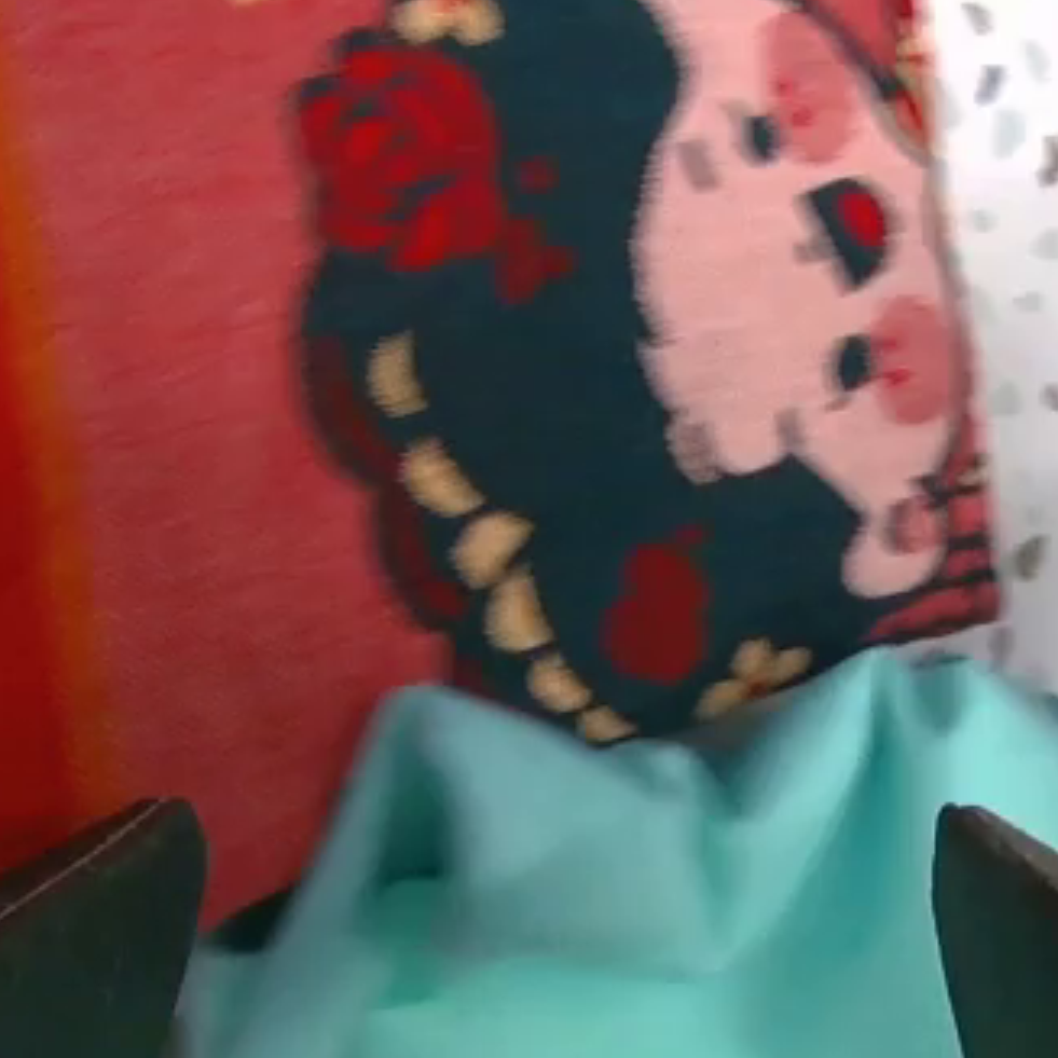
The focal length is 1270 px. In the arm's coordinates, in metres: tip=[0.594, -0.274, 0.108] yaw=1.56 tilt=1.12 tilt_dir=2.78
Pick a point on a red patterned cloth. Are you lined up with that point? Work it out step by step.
Red patterned cloth: pixel (192, 292)
Where the gripper would land, going straight down: (446, 826)
Error right in the picture ~ -0.037 m
Error up in the picture ~ 0.070 m
Picture right, in the arm's axes = (cos(yaw), sin(yaw)) = (cos(1.56), sin(1.56)) = (0.011, 1.000)
Picture up, in the arm's axes = (-sin(yaw), cos(yaw)) = (-1.000, 0.011)
Move = error right * picture right + error up * picture up = -0.037 * (0.011, 1.000) + 0.070 * (-1.000, 0.011) = (-0.070, -0.036) m
New position = tip + move = (0.594, -0.274) + (-0.070, -0.036) = (0.524, -0.310) m
Length of the move = sqrt((-0.070)**2 + (-0.036)**2) = 0.079 m
Lined up (within 0.02 m)? 0.079 >= 0.02, so no
